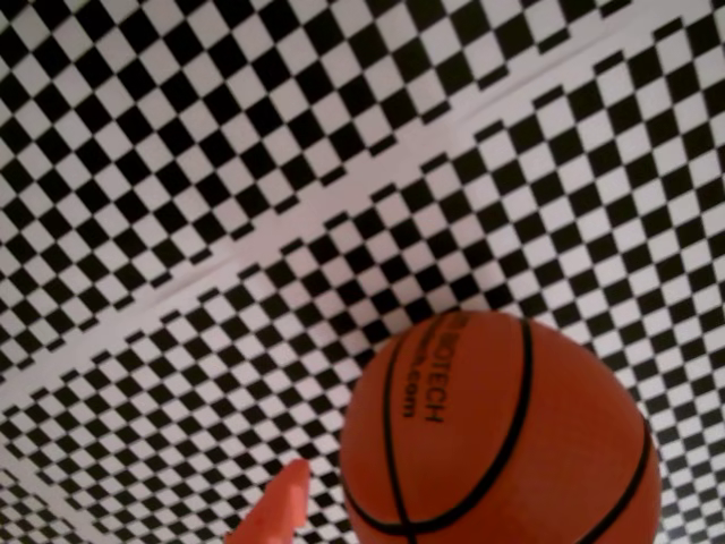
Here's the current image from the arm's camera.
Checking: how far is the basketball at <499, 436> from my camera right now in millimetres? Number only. 56
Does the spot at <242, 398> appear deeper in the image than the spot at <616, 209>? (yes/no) yes
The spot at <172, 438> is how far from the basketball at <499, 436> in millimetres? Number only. 102
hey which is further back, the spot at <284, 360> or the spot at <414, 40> spot at <284, 360>
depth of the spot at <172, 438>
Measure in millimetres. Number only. 119
